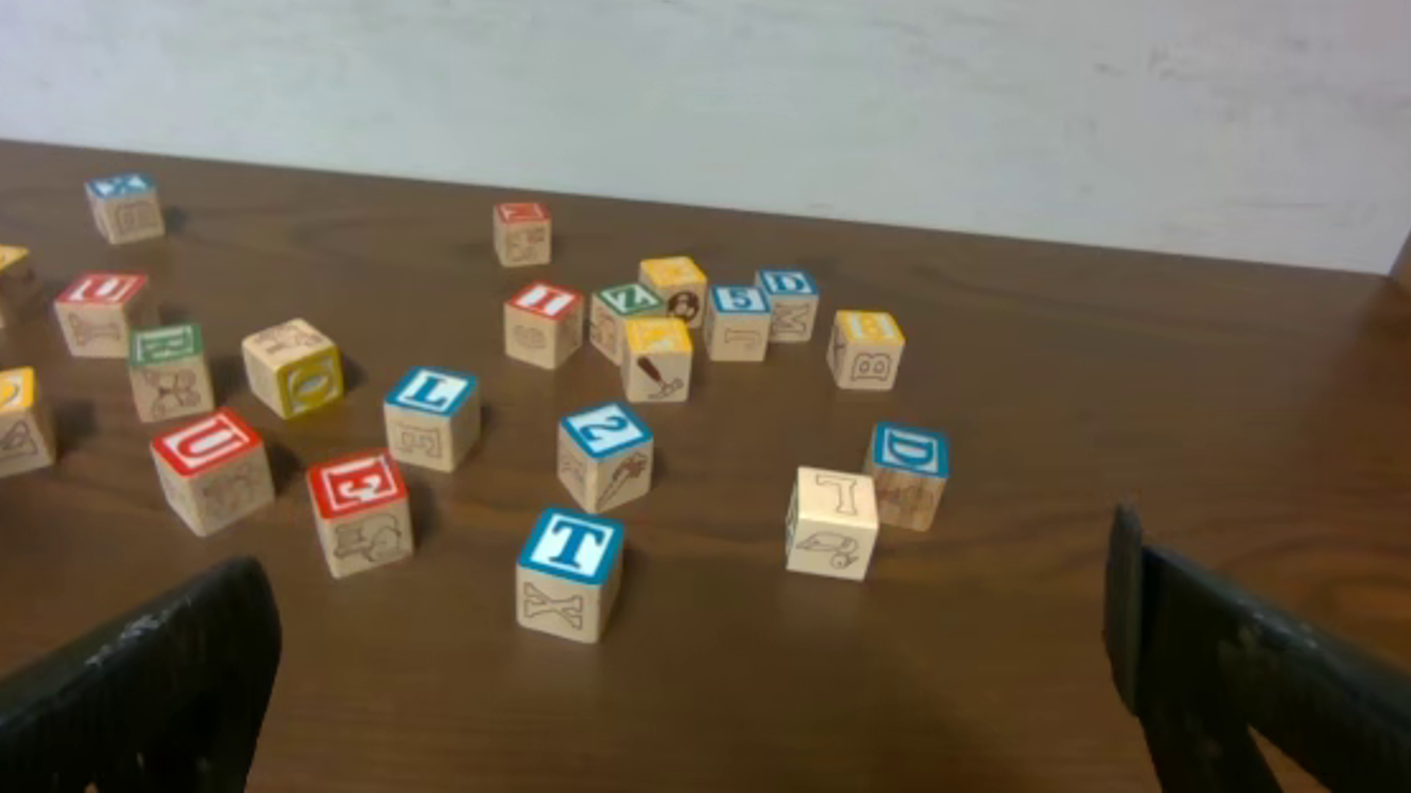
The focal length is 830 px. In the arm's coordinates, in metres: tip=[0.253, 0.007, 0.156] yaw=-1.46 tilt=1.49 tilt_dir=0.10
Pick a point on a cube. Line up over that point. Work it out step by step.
Cube: pixel (568, 575)
Where the gripper would land: below the picture
Offset right in the picture ≈ -0.031 m
Offset up in the picture ≈ 0.132 m
Picture right, in the arm's axes = (cos(yaw), sin(yaw)) = (cos(-1.46), sin(-1.46)) = (0.111, -0.994)
Picture up, in the arm's axes = (-sin(yaw), cos(yaw)) = (0.994, 0.111)
Move = offset right · picture right + offset up · picture up = -0.031 · (0.111, -0.994) + 0.132 · (0.994, 0.111) = (0.128, 0.045) m
Goal = tip + move = (0.253, 0.007) + (0.128, 0.045) = (0.381, 0.052) m
Distance to move = √(0.128² + 0.045²) = 0.136 m
Lined up already (within 0.02 m)? 0.136 ≥ 0.02, so no
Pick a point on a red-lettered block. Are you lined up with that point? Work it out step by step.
Red-lettered block: pixel (357, 486)
Where the gripper would land: below the picture
Offset right in the picture ≈ -0.111 m
Offset up in the picture ≈ 0.165 m
Picture right, in the arm's axes = (cos(yaw), sin(yaw)) = (cos(-1.46), sin(-1.46)) = (0.111, -0.994)
Picture up, in the arm's axes = (-sin(yaw), cos(yaw)) = (0.994, 0.111)
Move = offset right · picture right + offset up · picture up = -0.111 · (0.111, -0.994) + 0.165 · (0.994, 0.111) = (0.152, 0.129) m
Goal = tip + move = (0.253, 0.007) + (0.152, 0.129) = (0.405, 0.136) m
Distance to move = √(0.152² + 0.129²) = 0.199 m
Lined up (within 0.02 m)? 0.199 ≥ 0.02, so no
